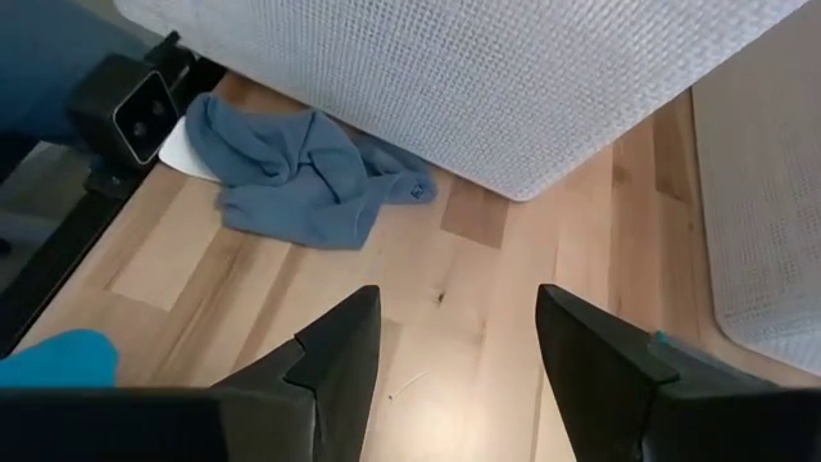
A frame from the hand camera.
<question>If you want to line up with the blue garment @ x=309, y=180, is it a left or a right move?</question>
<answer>Left</answer>
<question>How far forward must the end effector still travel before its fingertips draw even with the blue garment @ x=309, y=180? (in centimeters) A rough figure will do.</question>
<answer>16 centimeters</answer>
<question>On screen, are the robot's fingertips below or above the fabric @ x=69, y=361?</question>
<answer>Above</answer>
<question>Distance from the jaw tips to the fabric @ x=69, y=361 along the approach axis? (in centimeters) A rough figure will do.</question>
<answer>5 centimeters</answer>
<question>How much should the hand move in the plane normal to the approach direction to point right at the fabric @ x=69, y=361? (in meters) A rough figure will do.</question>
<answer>Left by 0.16 meters / down by 0.06 meters</answer>
